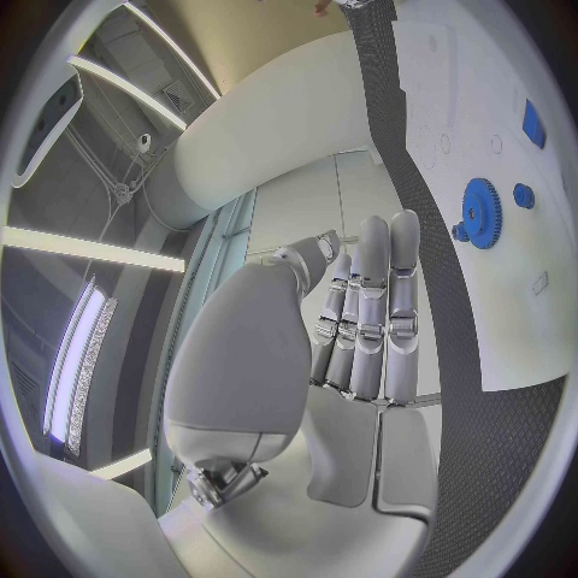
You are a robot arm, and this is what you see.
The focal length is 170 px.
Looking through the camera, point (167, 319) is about 1147 millimeters away.
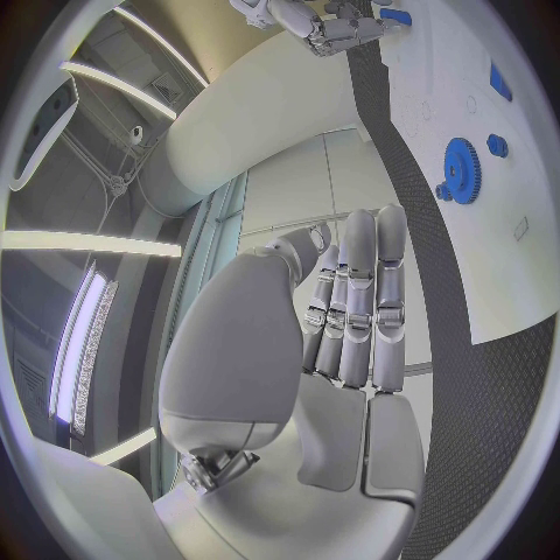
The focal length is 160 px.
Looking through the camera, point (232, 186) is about 2255 millimeters away.
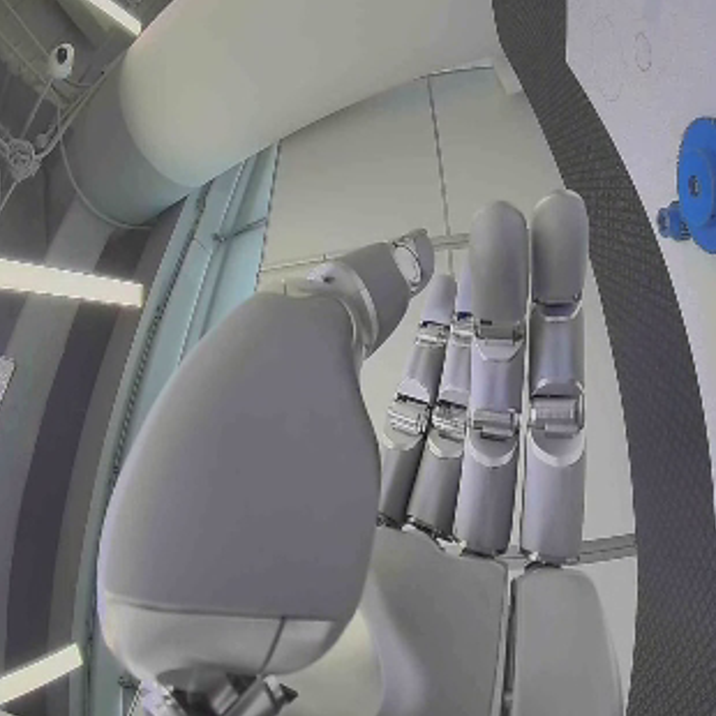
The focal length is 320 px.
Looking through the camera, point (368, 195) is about 1290 millimeters away.
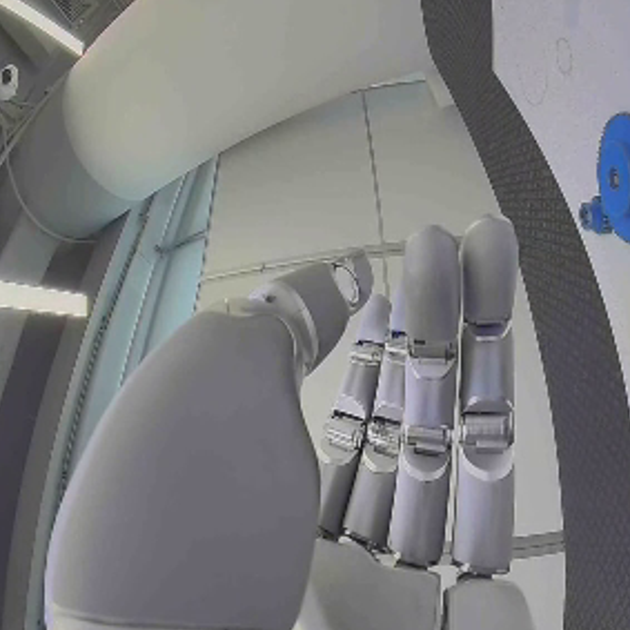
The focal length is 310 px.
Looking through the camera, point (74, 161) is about 1184 millimeters away.
